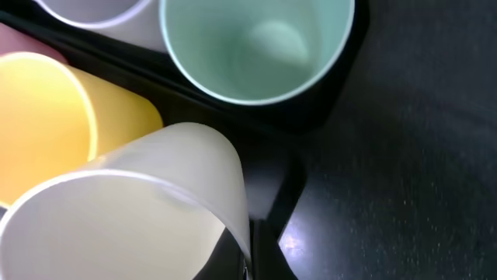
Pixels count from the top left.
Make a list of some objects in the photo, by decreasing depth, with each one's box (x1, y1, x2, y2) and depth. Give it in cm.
- black plastic tray: [0, 11, 307, 236], 17.7 cm
- black plastic tray: [0, 0, 369, 134], 17.1 cm

